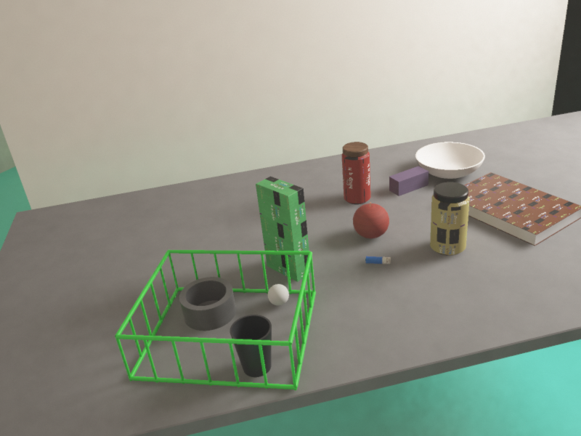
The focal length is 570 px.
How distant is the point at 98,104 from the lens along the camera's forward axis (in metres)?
1.585

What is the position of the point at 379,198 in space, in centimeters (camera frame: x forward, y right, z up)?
(139.0, 21.9, 4.7)

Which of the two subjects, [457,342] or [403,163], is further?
[403,163]

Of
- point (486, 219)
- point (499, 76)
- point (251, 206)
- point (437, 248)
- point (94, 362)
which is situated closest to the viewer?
point (94, 362)

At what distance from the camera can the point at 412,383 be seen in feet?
6.592

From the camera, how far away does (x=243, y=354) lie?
0.885m

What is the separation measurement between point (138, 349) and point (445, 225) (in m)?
0.623

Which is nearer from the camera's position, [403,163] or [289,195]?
[289,195]

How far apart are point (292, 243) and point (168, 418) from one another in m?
0.388

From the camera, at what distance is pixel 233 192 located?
1.496m

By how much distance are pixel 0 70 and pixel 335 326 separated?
113.4cm

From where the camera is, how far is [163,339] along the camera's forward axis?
87.0 cm

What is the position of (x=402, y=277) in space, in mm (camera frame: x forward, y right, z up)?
(1108, 220, -116)

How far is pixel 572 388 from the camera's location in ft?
6.313

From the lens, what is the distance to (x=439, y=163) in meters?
1.515

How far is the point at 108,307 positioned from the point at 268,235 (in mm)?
345

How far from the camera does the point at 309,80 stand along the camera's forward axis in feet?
5.531
